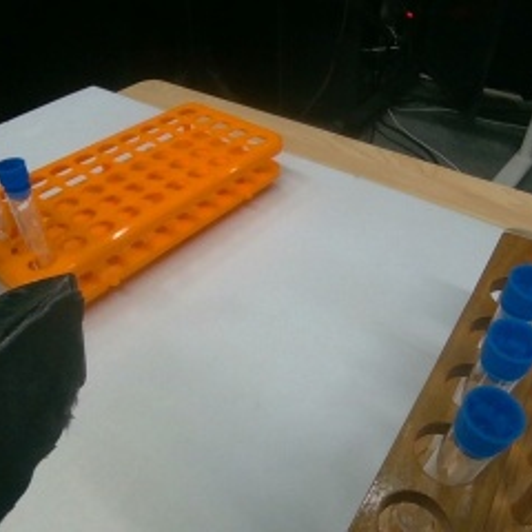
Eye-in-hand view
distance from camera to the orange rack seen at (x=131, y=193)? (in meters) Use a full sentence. Along the camera's viewing axis, the orange rack seen at (x=131, y=193) is 0.36m out.
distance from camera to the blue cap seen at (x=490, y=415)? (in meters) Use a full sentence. Along the camera's viewing axis, the blue cap seen at (x=490, y=415) is 0.13m out.
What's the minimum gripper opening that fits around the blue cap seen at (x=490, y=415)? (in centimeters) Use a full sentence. Width-wise, the blue cap seen at (x=490, y=415) comes in at 2cm.
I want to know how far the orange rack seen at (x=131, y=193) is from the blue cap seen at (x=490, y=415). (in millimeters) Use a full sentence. The real-world distance between the orange rack seen at (x=131, y=193) and the blue cap seen at (x=490, y=415) is approximately 293mm.
